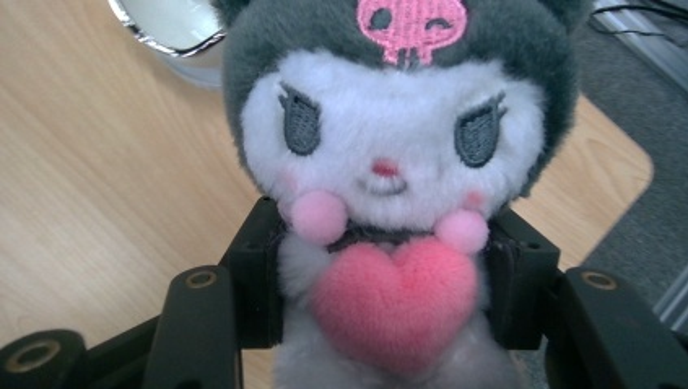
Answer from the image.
(1) I want the depth gap: how far behind point (480, 140) is point (646, 113)? Spell it out.
Solution: Ninety-seven centimetres
(2) Looking at this photo, what's the depth of point (409, 44)? Spell it out.
Solution: Six centimetres
(3) Tell me the distance between point (646, 113) and point (322, 336). Spell it out.
Solution: One hundred thirty-four centimetres
(4) Does point (34, 168) lie beyond 49 centimetres of the camera? (Y/N)
Solution: N
(5) Checking: how far is point (465, 30) from my camera right now? Spell it out.
Solution: Six centimetres
(6) Work out how far point (322, 336) is from the camera's viewpoint. Spell it out.
Solution: Seven centimetres
(7) Quick one: depth of point (635, 331)? Spell it out.
Solution: Five centimetres
